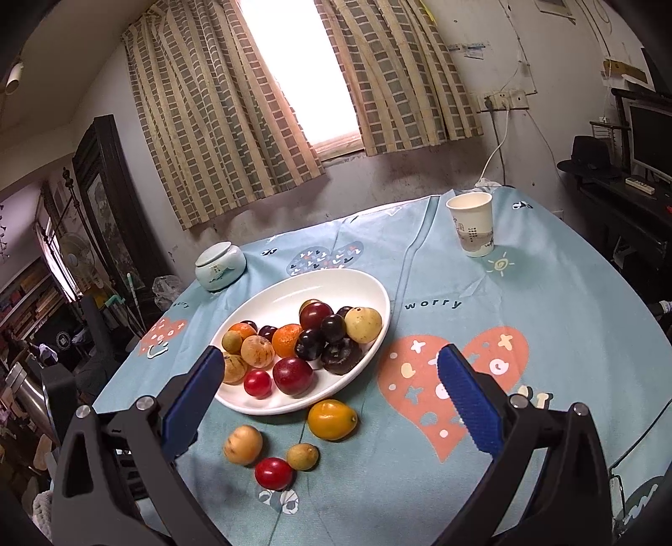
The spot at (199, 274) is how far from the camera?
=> 22.9 in
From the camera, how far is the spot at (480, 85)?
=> 28.1 in
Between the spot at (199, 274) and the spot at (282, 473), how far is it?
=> 21.0 in
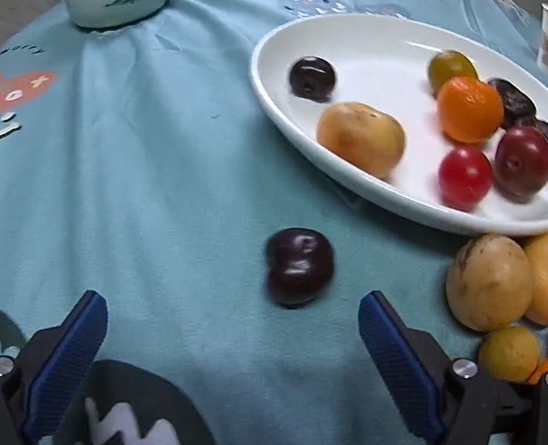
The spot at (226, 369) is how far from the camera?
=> 5.0 in
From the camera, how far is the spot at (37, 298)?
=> 5.3 in
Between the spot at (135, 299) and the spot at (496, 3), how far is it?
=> 27.5 in
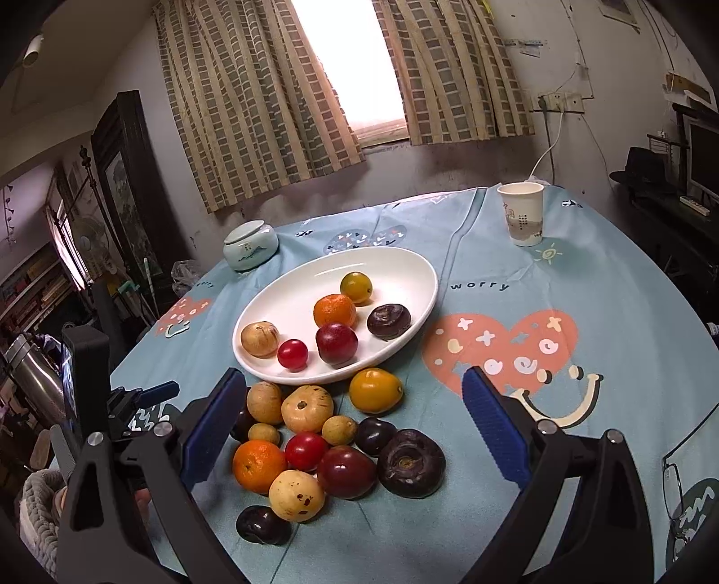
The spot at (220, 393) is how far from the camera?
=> 3.5 in
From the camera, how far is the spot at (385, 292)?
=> 13.8 in
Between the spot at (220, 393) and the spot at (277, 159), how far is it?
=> 44.7 in
